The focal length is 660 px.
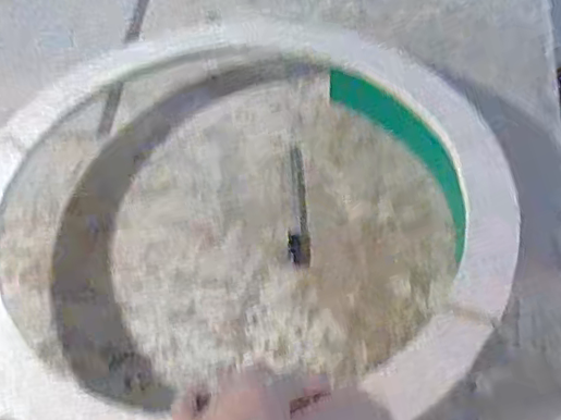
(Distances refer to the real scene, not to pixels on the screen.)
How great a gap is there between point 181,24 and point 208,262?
38.2 centimetres

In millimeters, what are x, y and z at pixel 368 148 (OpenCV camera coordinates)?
(96, -67, 715)

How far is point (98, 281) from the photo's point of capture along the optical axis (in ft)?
2.056

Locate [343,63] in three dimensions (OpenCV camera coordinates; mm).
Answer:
(70, -162, 728)

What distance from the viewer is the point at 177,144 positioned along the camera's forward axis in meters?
0.741

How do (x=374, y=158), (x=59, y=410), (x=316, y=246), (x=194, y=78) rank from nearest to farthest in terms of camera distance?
(x=59, y=410) → (x=316, y=246) → (x=374, y=158) → (x=194, y=78)

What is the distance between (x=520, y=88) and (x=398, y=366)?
0.421m

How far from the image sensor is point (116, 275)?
0.630 meters

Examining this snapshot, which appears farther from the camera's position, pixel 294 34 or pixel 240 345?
pixel 294 34

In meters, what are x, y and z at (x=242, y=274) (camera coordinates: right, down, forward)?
(-0.036, 0.061, 0.622)

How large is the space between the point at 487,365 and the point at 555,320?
2.99 inches

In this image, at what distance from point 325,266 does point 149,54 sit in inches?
14.48

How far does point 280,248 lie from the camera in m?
0.637

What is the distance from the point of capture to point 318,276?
2.023 ft

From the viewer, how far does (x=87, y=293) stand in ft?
2.023

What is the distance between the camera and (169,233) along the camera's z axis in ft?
2.161

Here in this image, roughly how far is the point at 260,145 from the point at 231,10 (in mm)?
255

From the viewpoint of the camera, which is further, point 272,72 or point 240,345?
point 272,72

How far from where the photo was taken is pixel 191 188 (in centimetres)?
69.5

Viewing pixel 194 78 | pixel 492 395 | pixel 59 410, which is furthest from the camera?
pixel 194 78

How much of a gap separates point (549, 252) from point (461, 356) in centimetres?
19.0

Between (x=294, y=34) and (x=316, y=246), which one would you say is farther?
(x=294, y=34)

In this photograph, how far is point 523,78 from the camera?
2.513 ft
